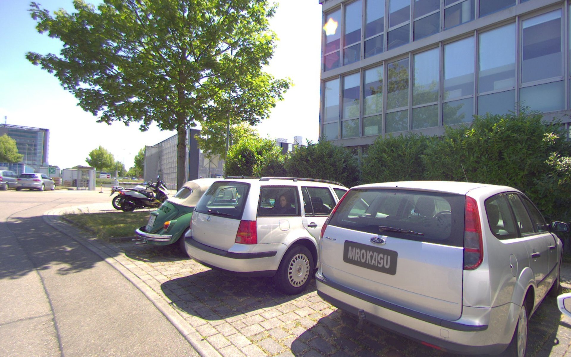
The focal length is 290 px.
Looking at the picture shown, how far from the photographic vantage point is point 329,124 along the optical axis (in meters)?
15.5

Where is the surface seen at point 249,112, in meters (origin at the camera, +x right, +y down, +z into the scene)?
(-1.41, -2.45, 10.99)

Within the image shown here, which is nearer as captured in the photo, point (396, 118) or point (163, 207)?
point (163, 207)

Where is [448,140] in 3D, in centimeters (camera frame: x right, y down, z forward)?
(403, -97, 732)

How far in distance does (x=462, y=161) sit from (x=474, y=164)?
0.90ft

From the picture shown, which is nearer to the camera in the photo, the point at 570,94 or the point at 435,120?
the point at 570,94

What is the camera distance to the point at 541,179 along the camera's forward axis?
18.9 feet

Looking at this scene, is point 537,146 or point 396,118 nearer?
point 537,146

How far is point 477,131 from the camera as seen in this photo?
7.00 meters

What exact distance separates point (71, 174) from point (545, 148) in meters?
53.8

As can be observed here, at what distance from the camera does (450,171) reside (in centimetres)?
743

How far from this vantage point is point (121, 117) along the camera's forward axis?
1025 centimetres

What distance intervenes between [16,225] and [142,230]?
4.99 m

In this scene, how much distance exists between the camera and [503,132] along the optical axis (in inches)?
262

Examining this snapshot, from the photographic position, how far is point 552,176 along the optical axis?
5.47m

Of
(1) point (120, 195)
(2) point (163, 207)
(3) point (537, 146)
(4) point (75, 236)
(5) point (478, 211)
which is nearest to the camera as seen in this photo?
(5) point (478, 211)

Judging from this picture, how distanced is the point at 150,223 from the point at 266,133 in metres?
9.28

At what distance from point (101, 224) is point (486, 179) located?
964cm

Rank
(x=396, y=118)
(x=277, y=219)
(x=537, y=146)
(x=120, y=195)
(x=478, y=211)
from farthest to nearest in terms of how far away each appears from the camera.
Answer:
(x=396, y=118) → (x=120, y=195) → (x=537, y=146) → (x=277, y=219) → (x=478, y=211)

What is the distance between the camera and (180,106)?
8.94m

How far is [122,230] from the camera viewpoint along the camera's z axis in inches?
266

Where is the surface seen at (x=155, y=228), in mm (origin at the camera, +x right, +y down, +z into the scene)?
(-2469, 855, 5449)

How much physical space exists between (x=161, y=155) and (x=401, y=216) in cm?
5979
